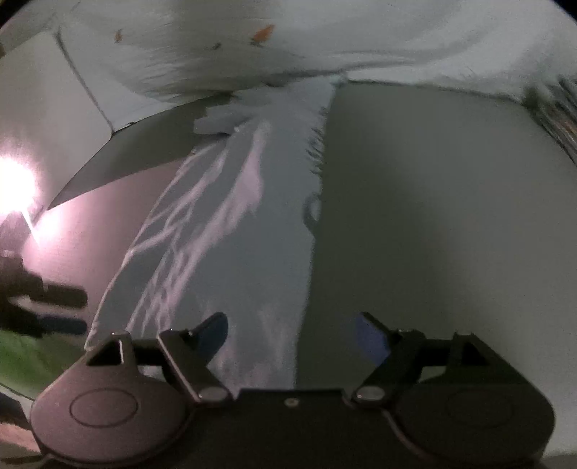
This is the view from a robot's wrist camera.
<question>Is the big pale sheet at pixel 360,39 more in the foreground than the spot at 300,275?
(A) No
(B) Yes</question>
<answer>A</answer>
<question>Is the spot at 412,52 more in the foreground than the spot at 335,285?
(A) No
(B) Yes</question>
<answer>A</answer>
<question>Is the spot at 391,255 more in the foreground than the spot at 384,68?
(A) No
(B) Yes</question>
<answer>B</answer>
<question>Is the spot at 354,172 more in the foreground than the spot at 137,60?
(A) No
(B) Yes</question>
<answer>B</answer>
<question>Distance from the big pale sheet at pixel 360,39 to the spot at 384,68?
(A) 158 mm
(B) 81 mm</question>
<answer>B</answer>
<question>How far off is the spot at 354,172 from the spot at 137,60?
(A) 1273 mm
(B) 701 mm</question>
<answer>B</answer>
